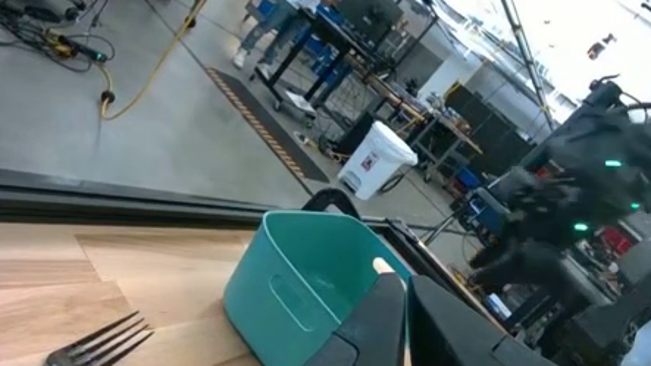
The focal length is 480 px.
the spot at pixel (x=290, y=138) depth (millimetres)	4200
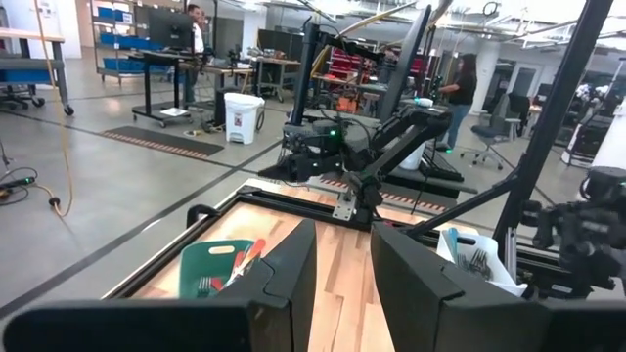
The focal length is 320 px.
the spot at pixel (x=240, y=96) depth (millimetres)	4149
